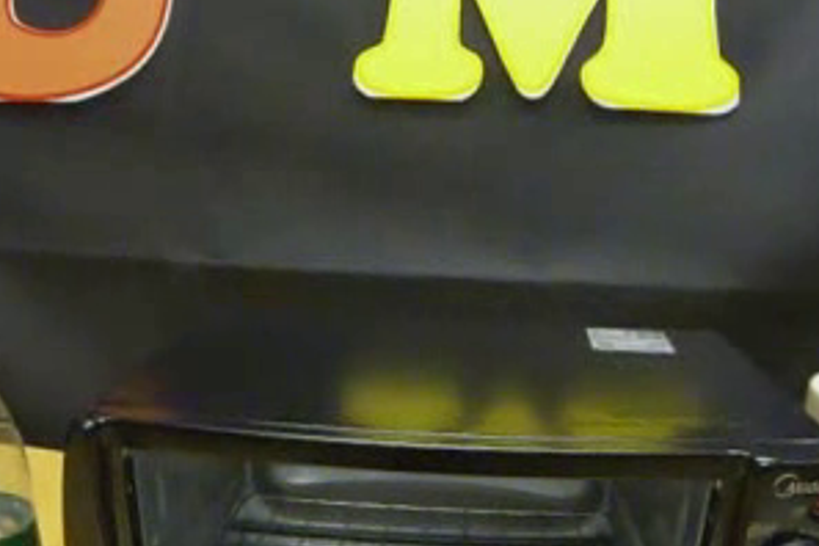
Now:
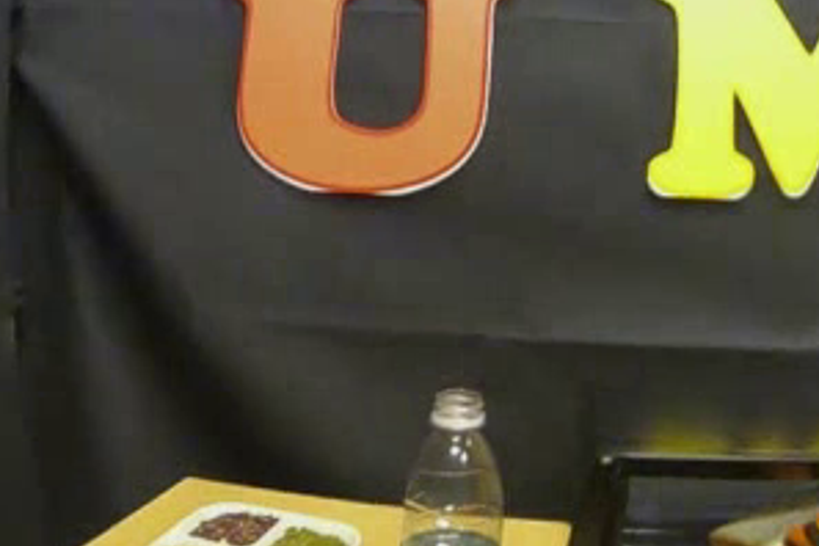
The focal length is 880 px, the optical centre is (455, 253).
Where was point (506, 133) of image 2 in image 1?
[196, 29]
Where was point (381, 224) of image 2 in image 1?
[63, 137]
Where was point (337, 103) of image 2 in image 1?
[16, 3]
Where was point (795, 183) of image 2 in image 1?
[534, 82]
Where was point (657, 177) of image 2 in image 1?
[366, 75]
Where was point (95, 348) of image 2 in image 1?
out of view
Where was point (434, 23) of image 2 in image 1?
out of view
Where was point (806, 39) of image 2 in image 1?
out of view
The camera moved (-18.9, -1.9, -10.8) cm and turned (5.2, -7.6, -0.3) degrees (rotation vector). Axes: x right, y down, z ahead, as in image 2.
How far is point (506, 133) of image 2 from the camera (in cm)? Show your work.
Same point in image 1: (196, 29)
Lens distortion: too large to triangulate
Depth ~ 91.1 cm
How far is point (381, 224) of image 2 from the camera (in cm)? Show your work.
Same point in image 1: (63, 137)
Lens distortion: too large to triangulate
Depth ~ 91.4 cm
